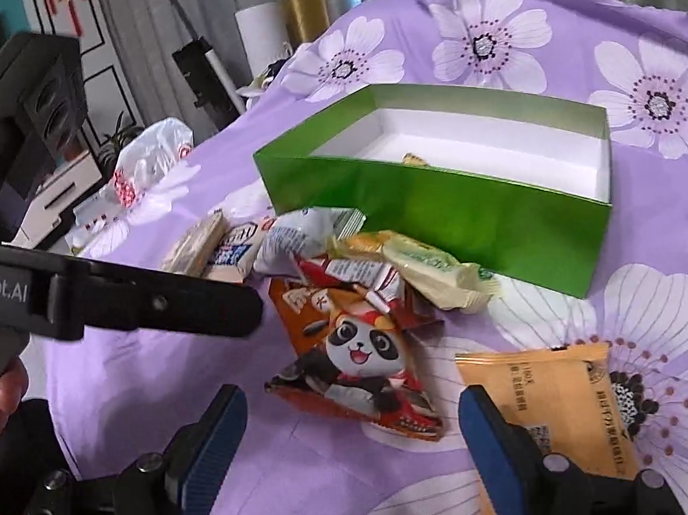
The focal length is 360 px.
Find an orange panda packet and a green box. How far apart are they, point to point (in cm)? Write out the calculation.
Orange panda packet: pixel (353, 368), depth ≈ 14.3 cm
Green box: pixel (532, 222), depth ≈ 18.2 cm
Offset across the image ≈ 12.2 cm
Depth offset = 18.2 − 14.3 = 3.9 cm
Total distance = √(offset across the image² + depth offset²) = √(12.2² + 3.9²) = 12.8 cm
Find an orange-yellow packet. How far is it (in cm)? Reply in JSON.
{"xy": [555, 391], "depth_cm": 13.1}
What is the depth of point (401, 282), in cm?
17.3
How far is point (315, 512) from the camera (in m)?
0.141
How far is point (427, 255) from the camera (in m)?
0.198
